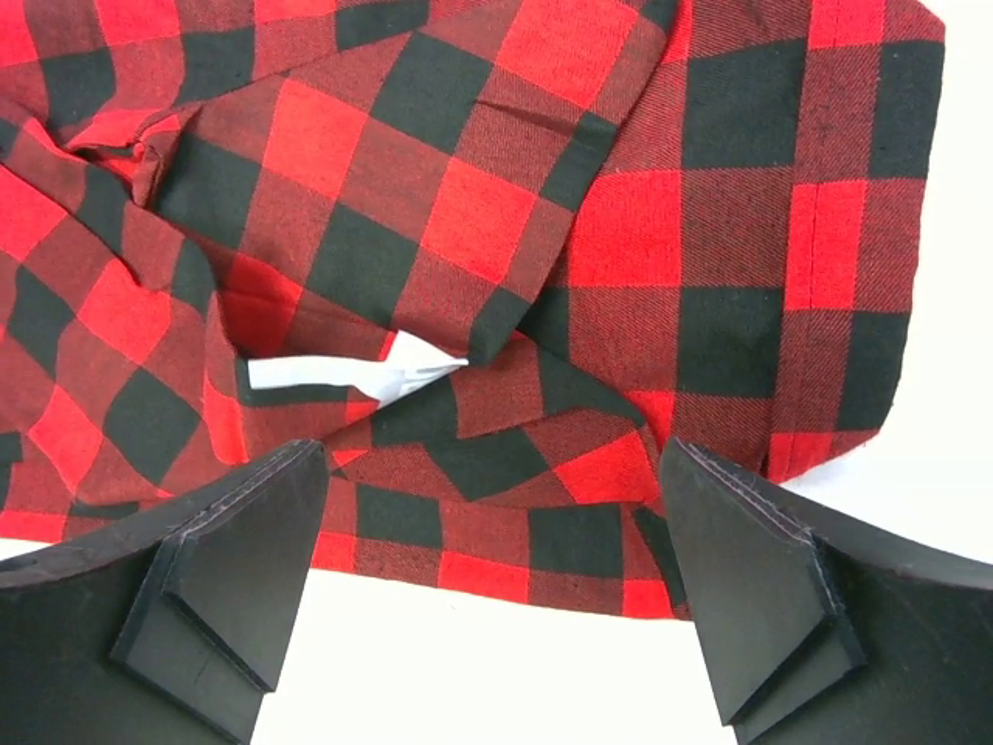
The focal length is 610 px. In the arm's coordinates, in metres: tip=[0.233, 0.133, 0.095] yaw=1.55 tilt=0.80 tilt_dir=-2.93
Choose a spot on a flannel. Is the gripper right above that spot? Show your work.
Flannel: pixel (643, 208)
Going straight down, the gripper lands at: (529, 405)
Offset right in the image ≈ 0.038 m
Offset up in the image ≈ 0.066 m
Image right, in the arm's axes = (cos(yaw), sin(yaw)) = (cos(1.55), sin(1.55)) = (0.021, 1.000)
Image up, in the arm's axes = (-sin(yaw), cos(yaw)) = (-1.000, 0.021)
Move = offset right × image right + offset up × image up = 0.038 × (0.021, 1.000) + 0.066 × (-1.000, 0.021) = (-0.065, 0.039) m
Goal = tip + move = (0.233, 0.133) + (-0.065, 0.039) = (0.168, 0.172) m
Length of the move = √((-0.065)² + 0.039²) = 0.076 m
Lined up (within 0.02 m)? 0.076 ≥ 0.02, so no
